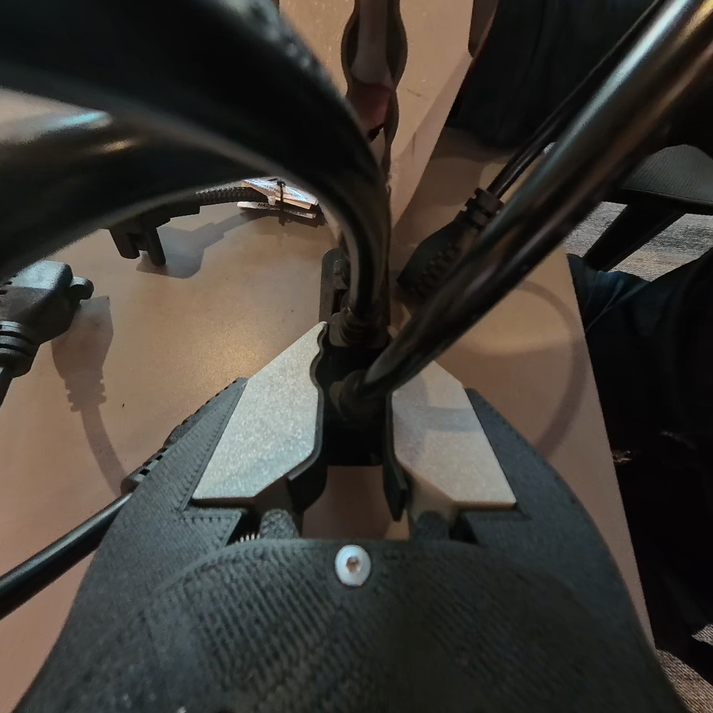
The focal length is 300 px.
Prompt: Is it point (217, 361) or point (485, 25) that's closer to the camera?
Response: Point (485, 25)

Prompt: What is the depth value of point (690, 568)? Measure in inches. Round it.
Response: 11 inches

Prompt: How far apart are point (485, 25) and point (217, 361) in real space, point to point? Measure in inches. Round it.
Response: 7 inches

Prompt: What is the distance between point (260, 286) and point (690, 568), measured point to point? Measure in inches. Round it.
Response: 18 inches

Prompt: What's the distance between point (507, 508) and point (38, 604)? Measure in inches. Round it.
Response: 8 inches

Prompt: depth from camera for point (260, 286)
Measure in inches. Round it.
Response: 7 inches

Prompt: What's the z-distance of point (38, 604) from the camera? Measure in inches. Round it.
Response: 5 inches

